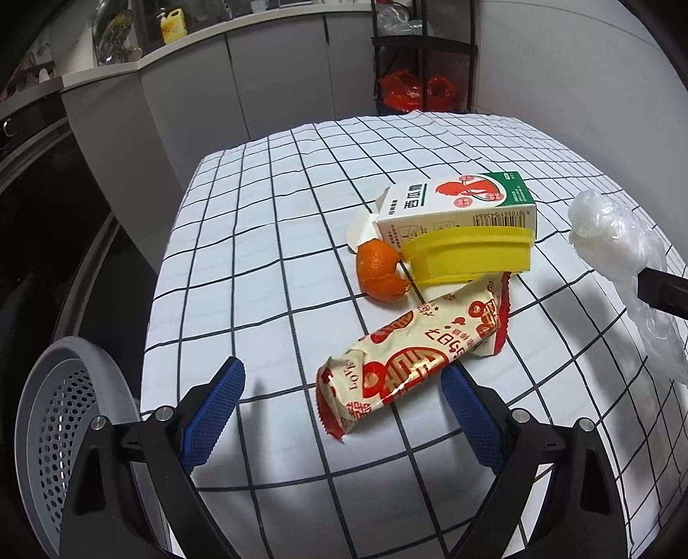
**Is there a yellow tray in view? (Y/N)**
Y.

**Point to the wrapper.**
409,353

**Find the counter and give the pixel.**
279,193

